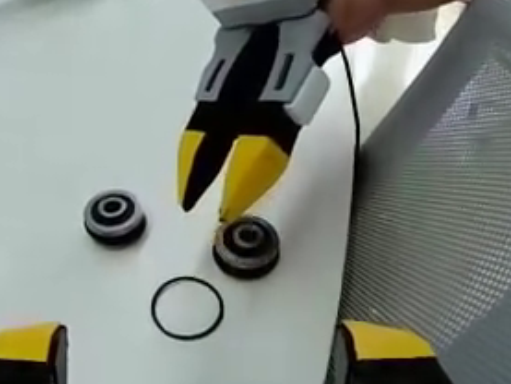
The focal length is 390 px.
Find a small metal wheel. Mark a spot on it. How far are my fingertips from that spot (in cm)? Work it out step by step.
Where the fingertips would meet: pixel (226, 332), depth ≈ 11.6 cm
Small metal wheel: pixel (246, 250), depth ≈ 23.8 cm
Forward = object depth - fingertip depth = 23.8 - 11.6 = 12.2 cm
Right of the fingertips ≈ 1.5 cm
Down from the fingertips ≈ 0.4 cm
Straight-line distance = √(forward² + right² + down²) = √(12.2² + 1.5² + 0.4²) = 12.3 cm
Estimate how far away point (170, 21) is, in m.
0.629
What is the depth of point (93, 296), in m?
0.227
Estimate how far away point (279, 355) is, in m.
0.198
